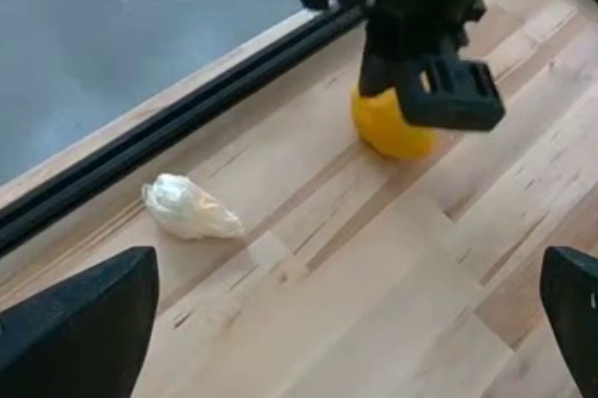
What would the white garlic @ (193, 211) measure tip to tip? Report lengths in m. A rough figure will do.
0.06 m

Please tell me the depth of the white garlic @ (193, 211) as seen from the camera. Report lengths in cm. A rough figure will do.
36 cm

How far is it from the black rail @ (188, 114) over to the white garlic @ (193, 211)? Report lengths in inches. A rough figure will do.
4 in

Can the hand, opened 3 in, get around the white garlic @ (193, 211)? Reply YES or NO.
YES

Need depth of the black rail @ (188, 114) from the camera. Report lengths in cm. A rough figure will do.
42 cm

